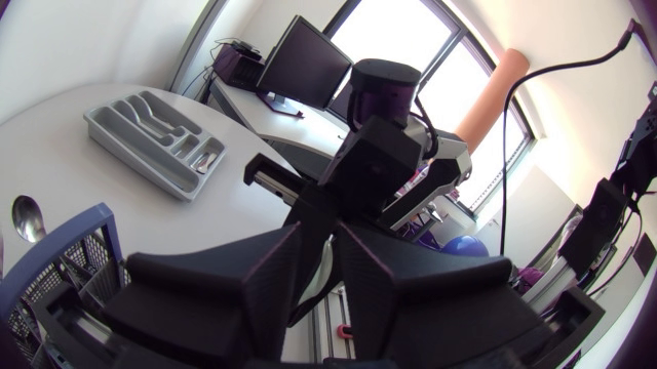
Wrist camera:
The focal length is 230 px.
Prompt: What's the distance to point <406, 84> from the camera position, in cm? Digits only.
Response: 16.1

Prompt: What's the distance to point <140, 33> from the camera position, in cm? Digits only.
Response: 59.3

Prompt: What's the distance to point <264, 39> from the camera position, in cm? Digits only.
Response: 184.3

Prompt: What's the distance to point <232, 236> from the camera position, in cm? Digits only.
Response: 46.0

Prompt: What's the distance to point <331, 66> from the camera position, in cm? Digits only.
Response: 147.6

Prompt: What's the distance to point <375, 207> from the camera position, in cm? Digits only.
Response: 16.5

